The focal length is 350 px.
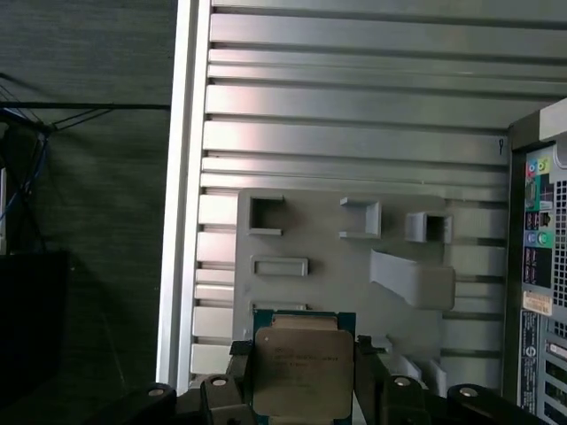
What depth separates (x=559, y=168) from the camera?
31.4cm

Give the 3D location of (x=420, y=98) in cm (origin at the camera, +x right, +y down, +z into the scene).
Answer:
(15.0, -12.7, 37.9)

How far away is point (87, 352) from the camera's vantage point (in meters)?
1.219

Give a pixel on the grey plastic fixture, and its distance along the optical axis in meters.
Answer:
(354, 266), 0.368 meters

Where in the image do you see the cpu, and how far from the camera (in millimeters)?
(301,359), 150 millimeters

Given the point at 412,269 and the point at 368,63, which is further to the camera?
the point at 368,63

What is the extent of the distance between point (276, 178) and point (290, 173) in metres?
0.015

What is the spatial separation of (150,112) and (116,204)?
1.148ft

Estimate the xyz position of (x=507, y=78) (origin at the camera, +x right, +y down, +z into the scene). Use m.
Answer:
(0.245, -0.150, 0.378)

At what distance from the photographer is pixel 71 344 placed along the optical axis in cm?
121.9

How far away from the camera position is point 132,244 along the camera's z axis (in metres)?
1.234

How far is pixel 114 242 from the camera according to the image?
1.236m

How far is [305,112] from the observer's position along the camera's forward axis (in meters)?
0.380

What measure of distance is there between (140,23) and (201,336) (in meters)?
1.309

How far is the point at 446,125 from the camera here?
14.88 inches

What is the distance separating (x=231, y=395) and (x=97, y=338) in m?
1.339

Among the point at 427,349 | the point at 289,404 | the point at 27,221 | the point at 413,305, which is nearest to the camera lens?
the point at 289,404

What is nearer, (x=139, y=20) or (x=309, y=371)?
(x=309, y=371)

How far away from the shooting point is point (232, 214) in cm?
37.7
